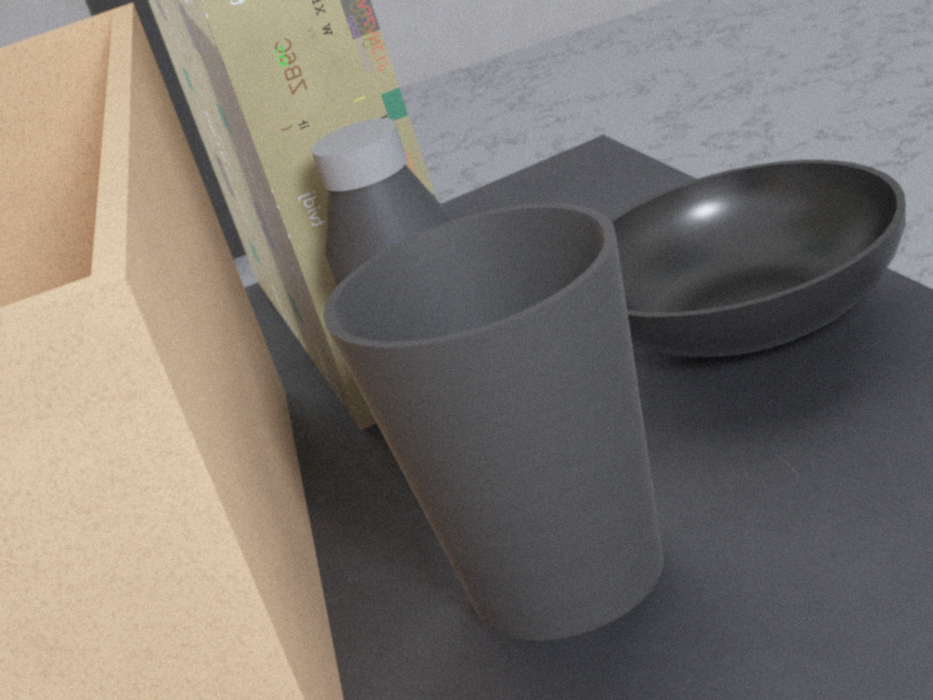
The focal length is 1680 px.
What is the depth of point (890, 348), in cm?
58.1
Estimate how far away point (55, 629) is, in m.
0.38
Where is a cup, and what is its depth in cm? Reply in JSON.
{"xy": [513, 409], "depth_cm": 44.6}
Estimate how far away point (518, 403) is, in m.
0.45
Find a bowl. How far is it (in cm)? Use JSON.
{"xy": [755, 254], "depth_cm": 66.5}
